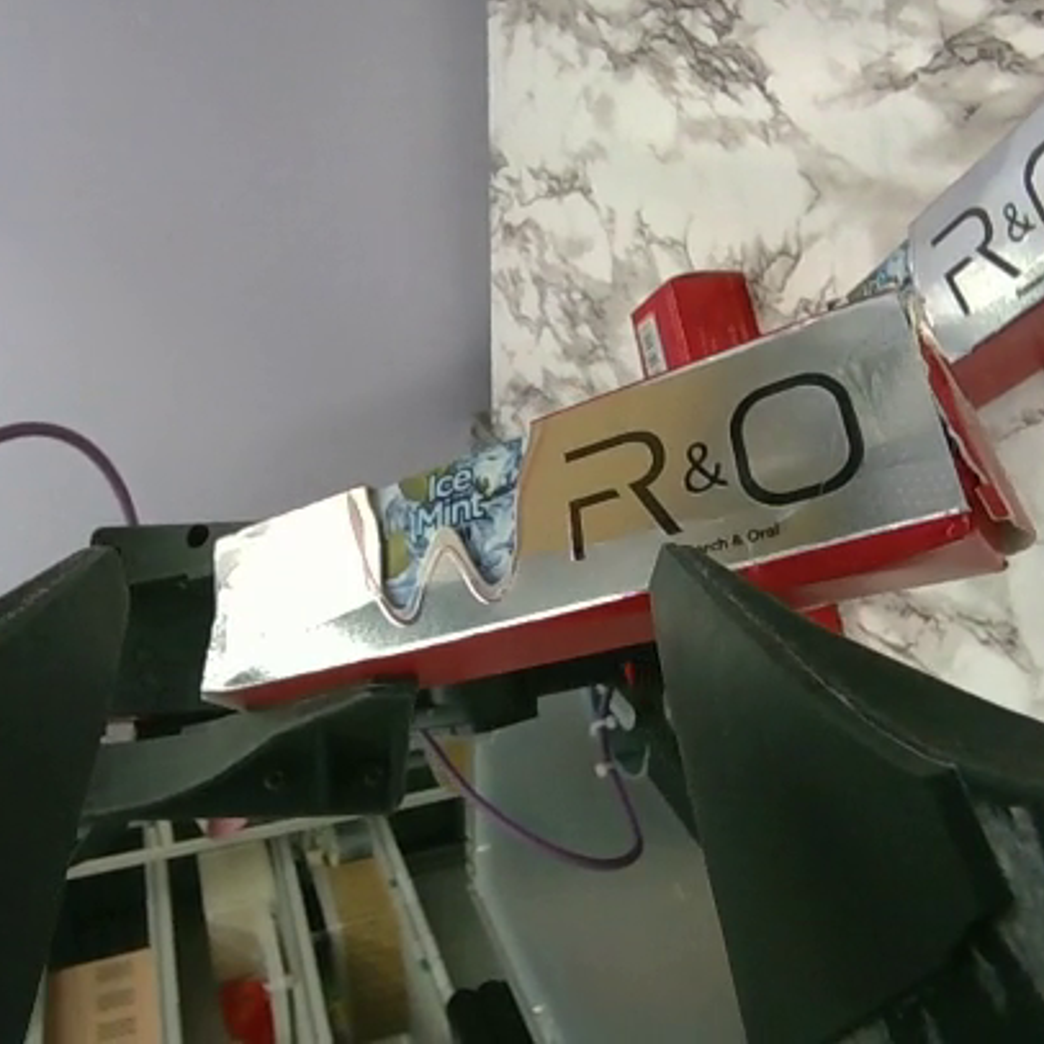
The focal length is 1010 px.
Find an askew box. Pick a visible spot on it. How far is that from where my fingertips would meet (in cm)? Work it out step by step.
Where the fingertips would meet: at (384, 566), depth ~ 14.9 cm
Askew box: at (816, 453), depth ~ 18.4 cm
Ahead = object depth - fingertip depth = 18.4 - 14.9 = 3.5 cm
Right of the fingertips ~ 7.7 cm
Down from the fingertips ~ -1.6 cm
Distance = sqrt(ahead**2 + right**2 + down**2) = sqrt(3.5**2 + 7.7**2 + (-1.6)**2) = 8.6 cm
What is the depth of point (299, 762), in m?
0.293
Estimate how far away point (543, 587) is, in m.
0.210
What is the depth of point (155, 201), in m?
0.758
